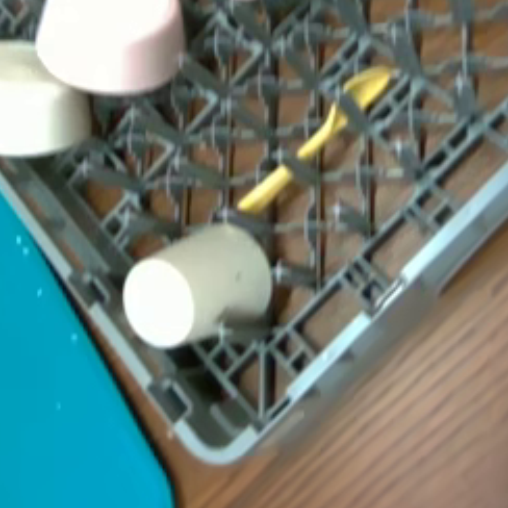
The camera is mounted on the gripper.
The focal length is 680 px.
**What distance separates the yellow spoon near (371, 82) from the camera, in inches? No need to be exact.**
19 in.

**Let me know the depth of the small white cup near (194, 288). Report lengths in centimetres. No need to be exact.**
42 cm.

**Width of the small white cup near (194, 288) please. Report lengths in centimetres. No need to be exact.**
6 cm.

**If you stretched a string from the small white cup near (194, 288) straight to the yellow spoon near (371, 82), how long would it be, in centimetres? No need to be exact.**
20 cm.

